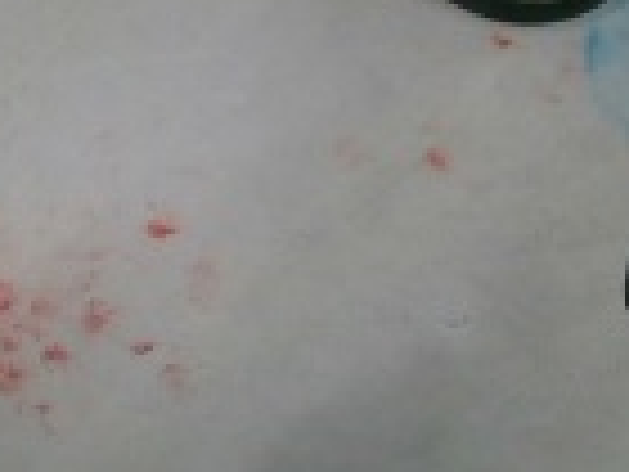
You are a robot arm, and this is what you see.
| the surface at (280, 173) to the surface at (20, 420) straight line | 0.056 m |
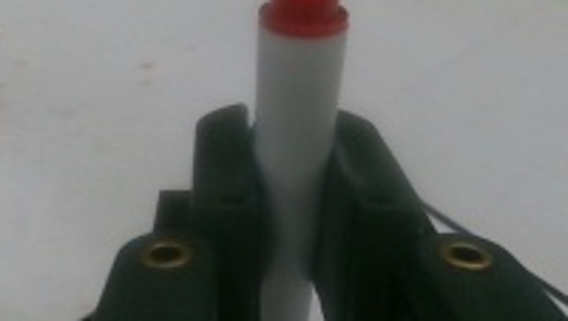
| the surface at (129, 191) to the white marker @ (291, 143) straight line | 0.136 m |
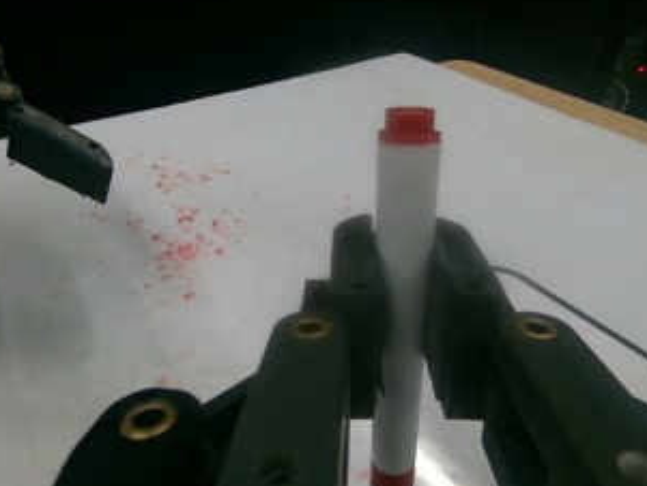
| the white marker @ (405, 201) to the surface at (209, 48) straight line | 0.984 m |
